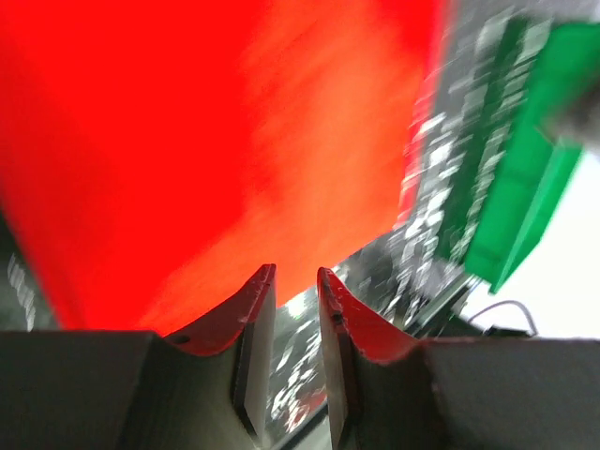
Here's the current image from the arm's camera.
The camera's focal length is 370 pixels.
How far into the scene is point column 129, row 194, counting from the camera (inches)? 5.2 in from the camera.
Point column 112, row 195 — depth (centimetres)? Somewhere near 12.9 cm.
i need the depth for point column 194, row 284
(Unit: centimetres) That's 17.4 cm.
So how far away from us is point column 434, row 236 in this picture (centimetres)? I'd say 42.2 cm.
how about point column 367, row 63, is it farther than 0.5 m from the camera nope
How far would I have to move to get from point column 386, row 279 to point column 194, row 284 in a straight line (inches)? My estimate is 9.6 in.
